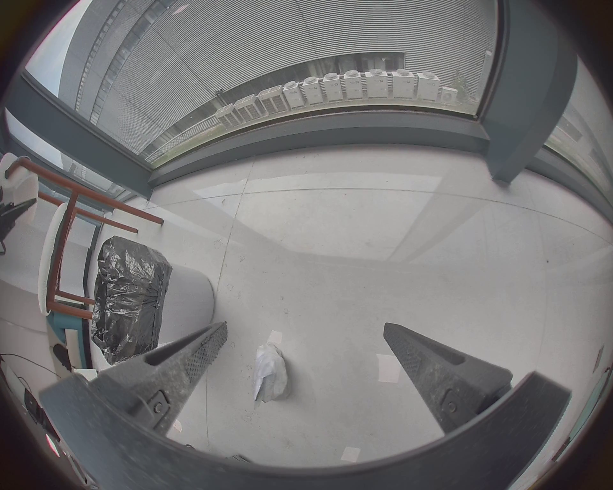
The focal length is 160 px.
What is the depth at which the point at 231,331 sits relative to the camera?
338 mm

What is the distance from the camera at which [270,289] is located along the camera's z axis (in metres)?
0.33

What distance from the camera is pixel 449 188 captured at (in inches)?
10.60

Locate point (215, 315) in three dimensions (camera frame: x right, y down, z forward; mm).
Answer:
(-221, 169, 361)

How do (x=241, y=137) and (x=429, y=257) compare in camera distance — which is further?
(x=241, y=137)

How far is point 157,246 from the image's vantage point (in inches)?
21.30

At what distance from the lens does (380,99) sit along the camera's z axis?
295 millimetres

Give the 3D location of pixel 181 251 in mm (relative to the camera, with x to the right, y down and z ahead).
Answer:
(-410, 17, 470)

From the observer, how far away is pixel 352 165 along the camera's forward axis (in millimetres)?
354

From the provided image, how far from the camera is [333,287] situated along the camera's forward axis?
29.6cm

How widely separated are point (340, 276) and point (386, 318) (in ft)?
0.36

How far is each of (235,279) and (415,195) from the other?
0.44 meters

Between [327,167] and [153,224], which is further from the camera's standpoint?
[153,224]

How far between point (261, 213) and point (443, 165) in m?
0.45

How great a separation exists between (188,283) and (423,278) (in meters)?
0.47

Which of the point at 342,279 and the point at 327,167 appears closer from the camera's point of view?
the point at 342,279

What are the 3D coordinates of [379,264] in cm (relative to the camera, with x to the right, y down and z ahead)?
(13.3, 3.3, 28.1)

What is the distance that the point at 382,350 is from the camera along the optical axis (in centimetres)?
23.9

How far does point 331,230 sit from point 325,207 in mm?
56

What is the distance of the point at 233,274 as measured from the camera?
0.38 meters

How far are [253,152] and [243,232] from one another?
0.26 meters

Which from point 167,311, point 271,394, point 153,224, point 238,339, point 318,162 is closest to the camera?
point 271,394

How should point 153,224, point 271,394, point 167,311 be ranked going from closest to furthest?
point 271,394 < point 167,311 < point 153,224
